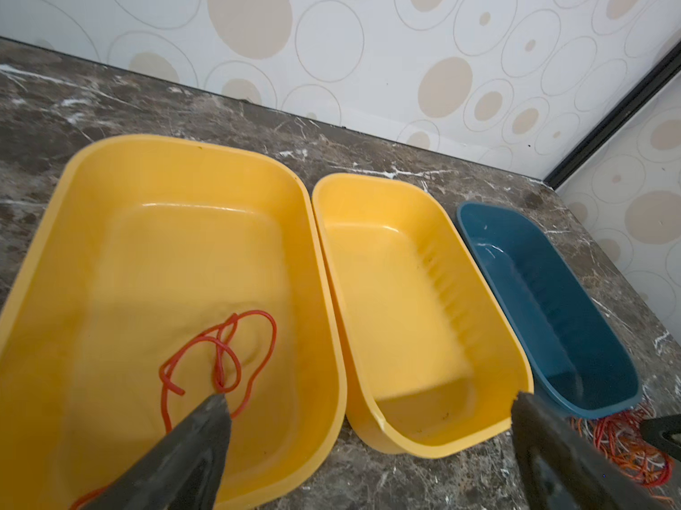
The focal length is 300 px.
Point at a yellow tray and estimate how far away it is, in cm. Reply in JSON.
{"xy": [438, 366], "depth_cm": 29.7}
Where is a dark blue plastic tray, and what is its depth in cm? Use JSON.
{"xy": [585, 373], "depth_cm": 35.8}
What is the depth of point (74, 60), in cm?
35.1
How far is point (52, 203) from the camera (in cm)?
17.9
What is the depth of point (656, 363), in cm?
46.5
